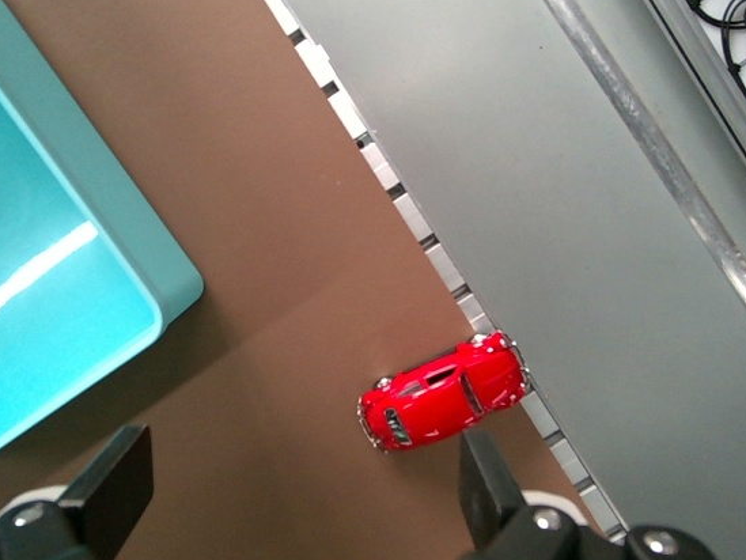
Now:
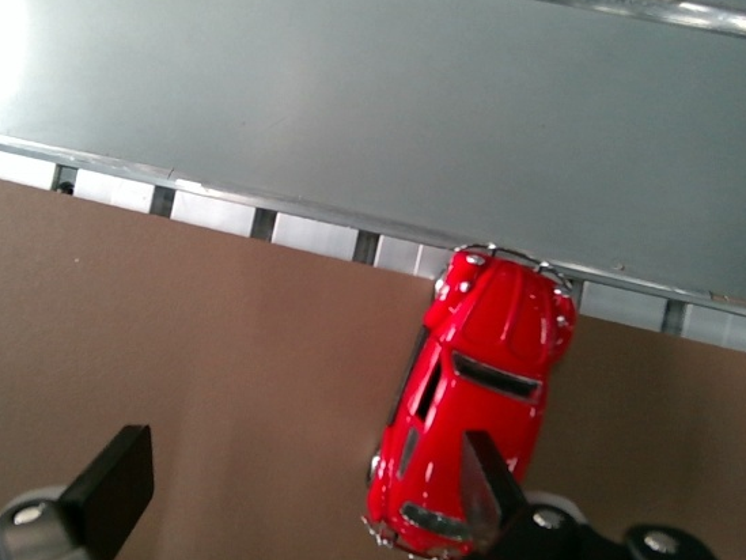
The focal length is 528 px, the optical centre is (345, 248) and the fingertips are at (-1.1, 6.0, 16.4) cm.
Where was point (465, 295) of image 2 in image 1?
[486, 353]
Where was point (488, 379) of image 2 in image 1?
[467, 393]
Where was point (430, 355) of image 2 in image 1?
[451, 361]
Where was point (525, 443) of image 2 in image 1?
[453, 429]
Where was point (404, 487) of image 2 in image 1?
[393, 402]
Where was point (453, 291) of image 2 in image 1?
[482, 347]
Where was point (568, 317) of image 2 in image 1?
[516, 398]
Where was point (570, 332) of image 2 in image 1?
[510, 404]
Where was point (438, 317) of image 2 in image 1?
[466, 350]
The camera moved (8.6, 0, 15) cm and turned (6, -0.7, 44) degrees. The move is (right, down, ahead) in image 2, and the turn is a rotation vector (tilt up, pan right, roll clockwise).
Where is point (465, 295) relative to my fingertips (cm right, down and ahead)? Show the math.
Match in image 1: (486, 353)
Lens distortion: small
Corrected for the turn = (486, 353) rotated by (-6, 0.7, -44) degrees = (549, 273)
Shift in x = 549 - 465 = 84 px
Pixels from centre = 549 - 345 = 204 px
Depth = (focal length * move right - pixels from centre * move ahead) / shift = (528 * 8.6 - 204 * 15) / 84 = (4540.8 - 3060) / 84 = 1480.8 / 84 = 17.6 cm
Right of the camera = (x - centre x) * depth / focal length = (465 - 345) * 17.6 / 528 = 4.0 cm
Down from the camera = (y - centre y) * depth / focal length = (295 - 248) * 17.6 / 528 = 1.6 cm
Offset = (right, down, depth) - fingertips = (4.0, 1.6, 17.6) - (-1.1, 6.0, 16.4) = (5.1, -4.4, 1.2) cm
Between the fingers? no
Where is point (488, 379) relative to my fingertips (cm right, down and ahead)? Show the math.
Match in image 1: (467, 393)
Lens distortion: small
Corrected for the turn = (467, 393) rotated by (-6, 0.7, -44) degrees = (565, 316)
Shift in x = 565 - 488 = 77 px
Pixels from centre = 565 - 345 = 220 px
Depth = (focal length * move right - pixels from centre * move ahead) / shift = (528 * 8.6 - 220 * 15) / 77 = (4540.8 - 3300) / 77 = 1240.8 / 77 = 16.1 cm
Right of the camera = (x - centre x) * depth / focal length = (488 - 345) * 16.1 / 528 = 4.4 cm
Down from the camera = (y - centre y) * depth / focal length = (379 - 248) * 16.1 / 528 = 4.0 cm
Offset = (right, down, depth) - fingertips = (4.4, 4.0, 16.1) - (-1.1, 6.0, 16.4) = (5.5, -2.0, -0.3) cm
Between the fingers? no
